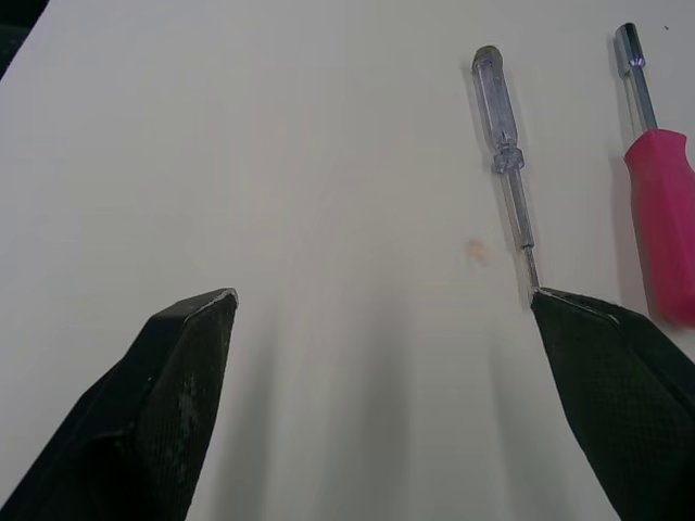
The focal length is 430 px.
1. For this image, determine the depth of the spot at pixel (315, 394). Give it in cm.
14.6cm
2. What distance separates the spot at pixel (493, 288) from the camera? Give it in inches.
6.5in
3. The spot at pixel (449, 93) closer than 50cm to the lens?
Yes
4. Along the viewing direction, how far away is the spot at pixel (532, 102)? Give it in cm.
21.5cm
